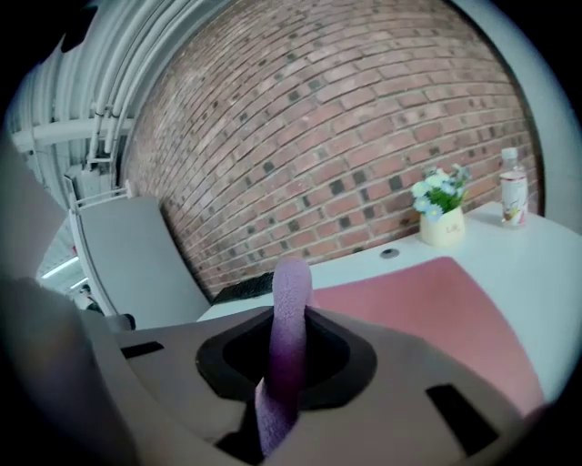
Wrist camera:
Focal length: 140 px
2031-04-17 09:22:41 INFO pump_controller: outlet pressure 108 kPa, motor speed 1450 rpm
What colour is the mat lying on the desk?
Pink

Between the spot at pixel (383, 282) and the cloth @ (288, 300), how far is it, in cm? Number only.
27.4

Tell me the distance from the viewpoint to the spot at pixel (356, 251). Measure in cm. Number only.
46.5

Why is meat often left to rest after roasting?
Resting helps the meat hold on to its juices, so less runs out when it is carved.

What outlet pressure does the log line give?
108 kPa

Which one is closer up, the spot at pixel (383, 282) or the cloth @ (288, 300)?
cloth @ (288, 300)

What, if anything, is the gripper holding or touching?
It appears to be holding a soft, fuzzy purple item that looks like a strip of cloth.

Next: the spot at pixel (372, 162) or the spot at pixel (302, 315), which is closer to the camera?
spot at pixel (302, 315)

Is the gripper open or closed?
Closed, or nearly so

